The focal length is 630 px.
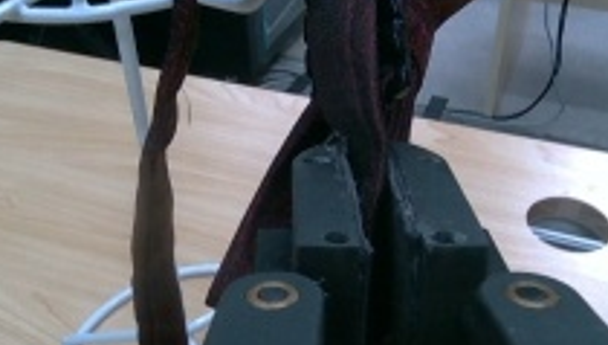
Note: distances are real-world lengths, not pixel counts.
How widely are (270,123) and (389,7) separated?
364 mm

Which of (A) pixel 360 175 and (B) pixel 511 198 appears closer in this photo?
(A) pixel 360 175

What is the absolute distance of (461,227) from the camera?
0.080 meters

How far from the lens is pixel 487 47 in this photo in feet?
4.974

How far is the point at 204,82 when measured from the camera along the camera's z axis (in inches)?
20.46

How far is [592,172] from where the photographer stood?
409mm

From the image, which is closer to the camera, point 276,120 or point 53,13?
point 53,13

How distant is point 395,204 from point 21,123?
0.466m

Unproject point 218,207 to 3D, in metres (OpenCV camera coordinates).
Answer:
(-0.053, 0.022, 0.395)

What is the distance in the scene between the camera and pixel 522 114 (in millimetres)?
1509

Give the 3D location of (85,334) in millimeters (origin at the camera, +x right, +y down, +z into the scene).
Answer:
(-107, 80, 310)

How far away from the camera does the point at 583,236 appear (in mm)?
366

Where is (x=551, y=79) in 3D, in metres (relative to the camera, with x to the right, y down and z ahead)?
(0.619, -0.231, 1.556)

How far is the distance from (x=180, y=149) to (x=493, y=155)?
21.7 cm

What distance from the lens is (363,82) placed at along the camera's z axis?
99 millimetres

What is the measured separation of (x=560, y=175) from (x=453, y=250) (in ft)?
1.198

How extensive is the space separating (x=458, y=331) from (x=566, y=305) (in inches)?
0.56

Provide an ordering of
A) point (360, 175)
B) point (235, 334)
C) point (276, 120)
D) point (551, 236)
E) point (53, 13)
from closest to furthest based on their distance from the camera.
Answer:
point (235, 334)
point (360, 175)
point (53, 13)
point (551, 236)
point (276, 120)

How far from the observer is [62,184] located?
0.427 meters

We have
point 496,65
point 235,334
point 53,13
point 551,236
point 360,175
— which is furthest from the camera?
point 496,65

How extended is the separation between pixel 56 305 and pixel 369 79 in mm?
294

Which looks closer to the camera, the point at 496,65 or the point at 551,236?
the point at 551,236

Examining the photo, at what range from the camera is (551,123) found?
1.472 m
